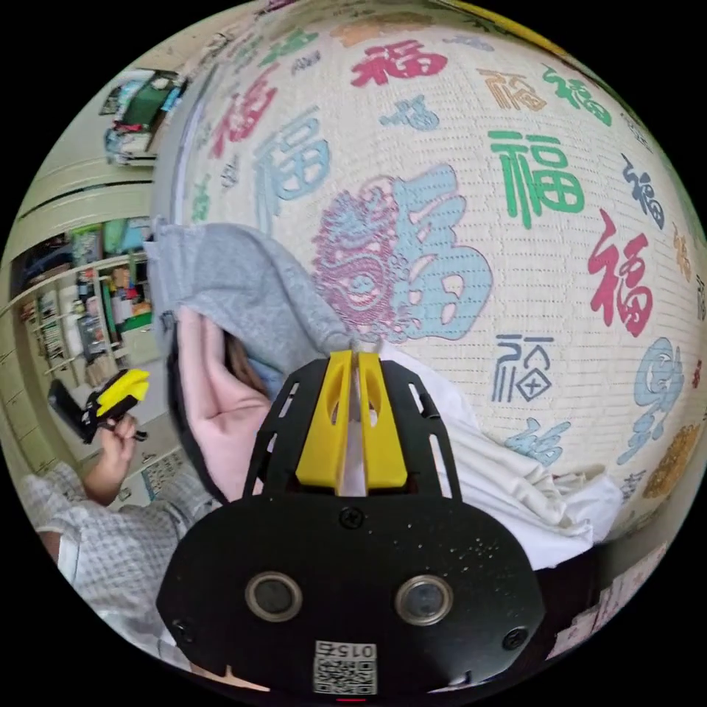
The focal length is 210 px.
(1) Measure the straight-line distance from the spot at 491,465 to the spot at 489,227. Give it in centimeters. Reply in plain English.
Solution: About 21.7 centimeters, straight-line.
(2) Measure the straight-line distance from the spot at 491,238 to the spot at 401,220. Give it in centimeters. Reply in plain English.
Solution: About 7.7 centimeters, straight-line.
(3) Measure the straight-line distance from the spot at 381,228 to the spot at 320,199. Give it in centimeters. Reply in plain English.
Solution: About 7.7 centimeters, straight-line.
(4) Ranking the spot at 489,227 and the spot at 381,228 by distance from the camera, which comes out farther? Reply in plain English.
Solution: The spot at 381,228 sits farther back.
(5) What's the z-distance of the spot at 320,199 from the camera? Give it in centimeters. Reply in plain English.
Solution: That's 17.4 centimeters.
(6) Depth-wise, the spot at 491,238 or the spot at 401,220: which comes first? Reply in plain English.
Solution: The spot at 491,238 is nearer the lens.
